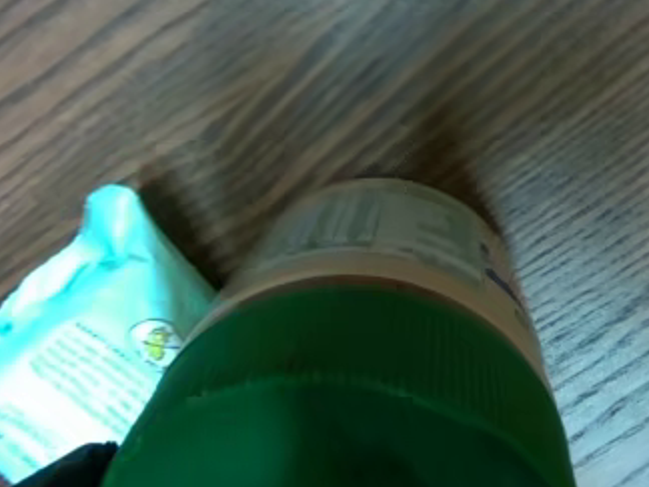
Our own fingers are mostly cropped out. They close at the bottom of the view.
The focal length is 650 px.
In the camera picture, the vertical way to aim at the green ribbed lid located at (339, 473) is up.
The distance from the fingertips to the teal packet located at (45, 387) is 92mm.
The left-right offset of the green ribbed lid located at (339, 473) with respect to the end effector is 7mm left.
